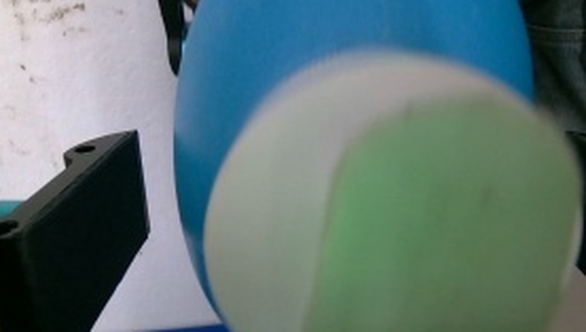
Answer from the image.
What distance is the surface at (140, 75) from the camera at, in cm? Leave out the unit. 26.1
What's the camera depth reading for the surface at (15, 214), in cm? Leave out the unit. 6.9
i need the depth for the surface at (17, 240)
Use cm. Leave out the unit. 6.3
Could you estimate how far the surface at (132, 58) is from the camera, in cm? Leave out the unit. 25.8
Looking at this photo, what's the depth of the surface at (153, 297), in cm? Leave out the unit. 30.5
